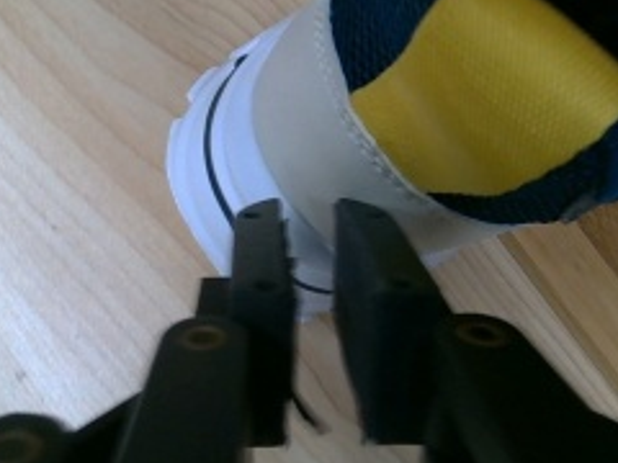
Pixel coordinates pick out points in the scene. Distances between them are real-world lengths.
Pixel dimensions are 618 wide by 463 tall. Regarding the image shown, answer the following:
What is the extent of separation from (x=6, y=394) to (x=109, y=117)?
8.8cm

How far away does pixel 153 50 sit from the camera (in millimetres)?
169

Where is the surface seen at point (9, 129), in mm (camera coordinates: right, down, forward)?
(-90, -31, 159)

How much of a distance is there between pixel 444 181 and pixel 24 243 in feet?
0.405

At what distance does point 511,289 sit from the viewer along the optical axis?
0.192m

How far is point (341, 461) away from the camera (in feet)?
0.583

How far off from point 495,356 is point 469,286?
4.84 inches

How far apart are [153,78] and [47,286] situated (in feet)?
0.233

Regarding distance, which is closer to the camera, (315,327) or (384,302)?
(384,302)

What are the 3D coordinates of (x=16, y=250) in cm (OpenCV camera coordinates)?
(-8.7, 0.6, 15.9)

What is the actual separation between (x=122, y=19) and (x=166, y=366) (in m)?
0.139

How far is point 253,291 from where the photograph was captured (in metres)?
0.076

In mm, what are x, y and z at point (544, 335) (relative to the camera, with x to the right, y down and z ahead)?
(78, 34, 194)

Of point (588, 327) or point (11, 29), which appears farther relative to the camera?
point (588, 327)

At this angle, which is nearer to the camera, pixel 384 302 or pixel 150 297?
pixel 384 302

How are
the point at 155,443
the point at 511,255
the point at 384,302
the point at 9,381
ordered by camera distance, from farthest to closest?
the point at 511,255 → the point at 9,381 → the point at 384,302 → the point at 155,443

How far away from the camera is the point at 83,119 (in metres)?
0.164

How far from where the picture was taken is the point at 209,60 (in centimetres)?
17.3

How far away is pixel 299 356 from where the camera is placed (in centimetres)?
17.7

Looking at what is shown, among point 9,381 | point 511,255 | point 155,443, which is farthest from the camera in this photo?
point 511,255

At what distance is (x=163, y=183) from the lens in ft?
0.554

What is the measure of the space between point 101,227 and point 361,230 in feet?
0.335

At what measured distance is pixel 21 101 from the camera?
161 mm
